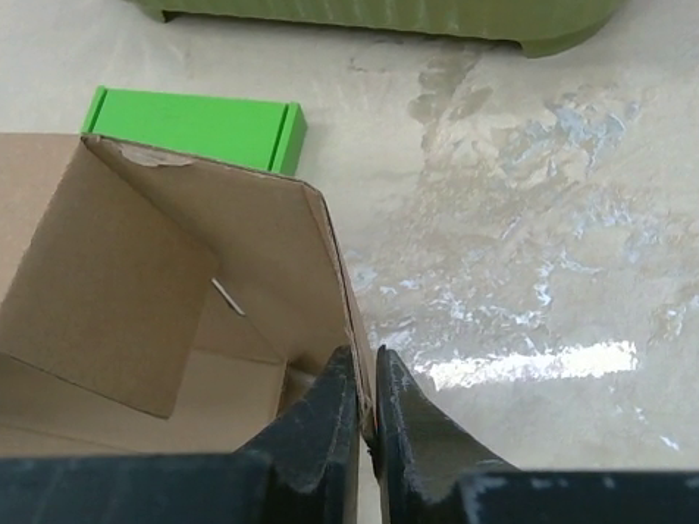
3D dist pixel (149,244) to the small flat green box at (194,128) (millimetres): 185
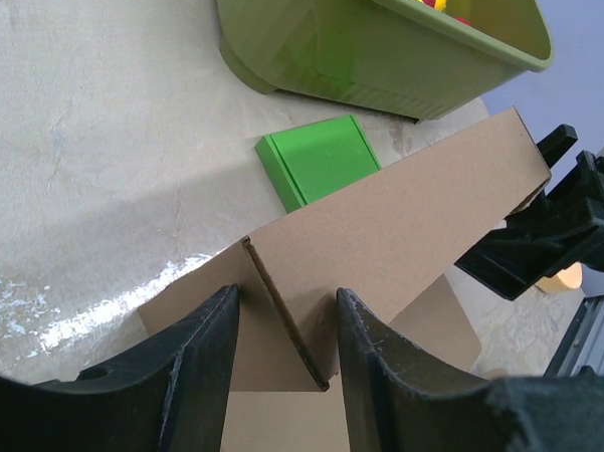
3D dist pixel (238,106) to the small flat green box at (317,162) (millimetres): 94
